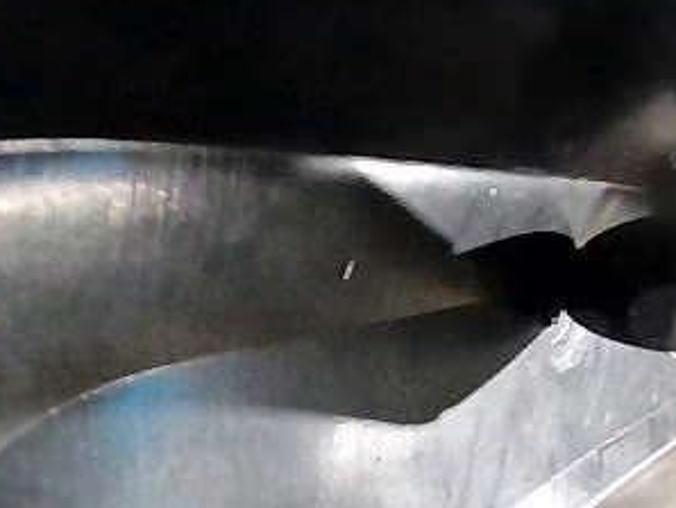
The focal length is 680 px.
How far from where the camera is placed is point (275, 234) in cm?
7.9

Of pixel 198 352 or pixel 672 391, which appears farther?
pixel 672 391

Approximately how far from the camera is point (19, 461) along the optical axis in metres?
0.068

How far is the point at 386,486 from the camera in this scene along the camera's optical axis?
0.085 metres

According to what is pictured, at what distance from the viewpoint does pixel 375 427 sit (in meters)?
0.085

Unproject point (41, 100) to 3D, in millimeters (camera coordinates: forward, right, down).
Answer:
(67, -27, -14)

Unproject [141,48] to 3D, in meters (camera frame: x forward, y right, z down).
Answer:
(0.066, -0.018, -0.018)

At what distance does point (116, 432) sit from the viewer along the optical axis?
2.86 inches

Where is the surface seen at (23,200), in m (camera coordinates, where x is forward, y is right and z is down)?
(0.069, -0.030, -0.005)

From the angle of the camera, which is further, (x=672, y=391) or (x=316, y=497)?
(x=672, y=391)

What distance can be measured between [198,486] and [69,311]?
0.077 ft

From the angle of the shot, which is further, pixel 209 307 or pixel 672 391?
pixel 672 391

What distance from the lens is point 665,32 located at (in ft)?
0.211

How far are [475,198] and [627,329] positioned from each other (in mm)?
30

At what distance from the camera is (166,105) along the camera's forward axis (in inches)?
2.78

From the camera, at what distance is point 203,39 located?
0.223 feet

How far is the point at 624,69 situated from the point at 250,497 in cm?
6.3

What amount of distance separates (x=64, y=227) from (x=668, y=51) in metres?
0.060

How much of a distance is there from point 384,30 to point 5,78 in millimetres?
36

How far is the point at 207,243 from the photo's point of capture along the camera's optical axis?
0.076 m

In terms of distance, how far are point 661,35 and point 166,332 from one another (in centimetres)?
5.6
